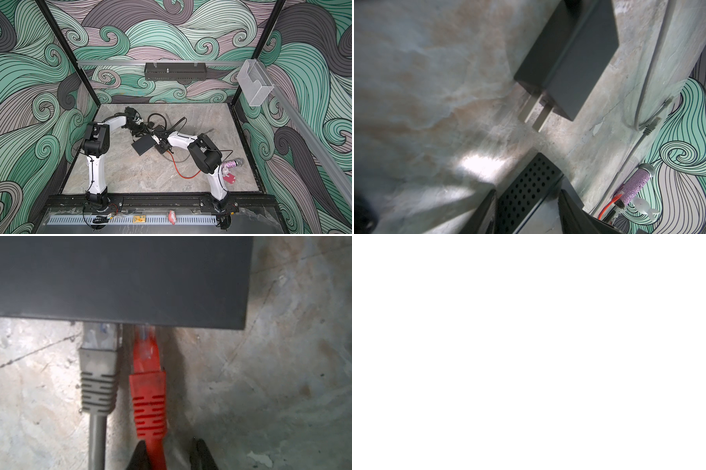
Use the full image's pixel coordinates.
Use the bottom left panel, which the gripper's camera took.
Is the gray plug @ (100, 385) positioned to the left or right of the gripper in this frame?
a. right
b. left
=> b
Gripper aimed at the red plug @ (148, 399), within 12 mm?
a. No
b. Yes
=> a
